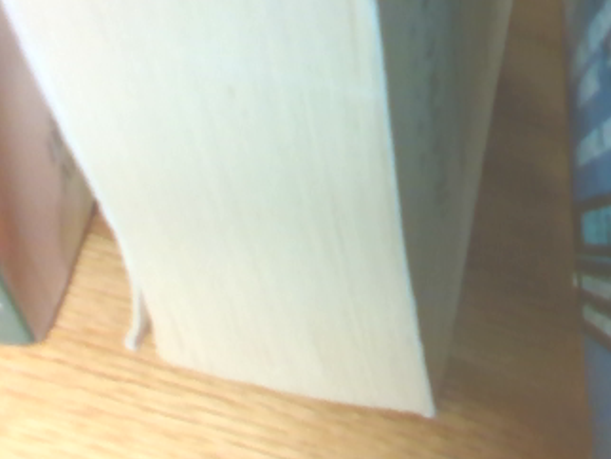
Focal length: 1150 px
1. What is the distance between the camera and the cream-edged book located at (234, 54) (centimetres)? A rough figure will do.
~11 cm
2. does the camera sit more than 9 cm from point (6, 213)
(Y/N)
Y
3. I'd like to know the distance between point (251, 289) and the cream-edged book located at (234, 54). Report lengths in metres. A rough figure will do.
~0.04 m
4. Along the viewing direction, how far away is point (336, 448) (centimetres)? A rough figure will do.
~16 cm
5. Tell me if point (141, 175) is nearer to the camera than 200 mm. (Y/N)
Y
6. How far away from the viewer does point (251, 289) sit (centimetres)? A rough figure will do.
~14 cm
